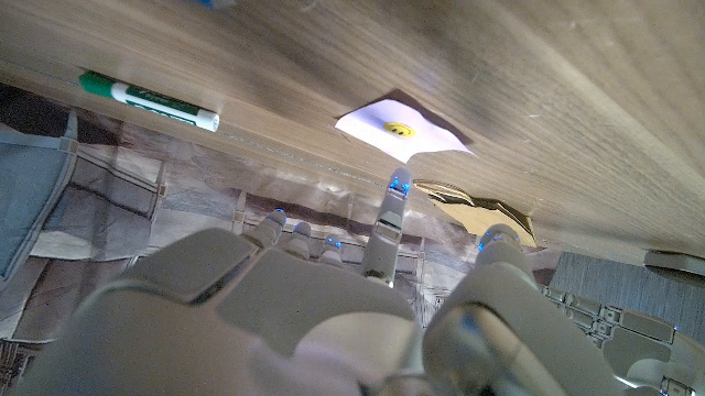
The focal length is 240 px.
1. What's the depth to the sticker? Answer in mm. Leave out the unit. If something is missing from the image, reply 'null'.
172
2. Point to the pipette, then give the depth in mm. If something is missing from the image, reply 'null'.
null
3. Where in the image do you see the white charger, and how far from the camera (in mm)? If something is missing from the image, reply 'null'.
null
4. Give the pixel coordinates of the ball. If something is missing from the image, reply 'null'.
null
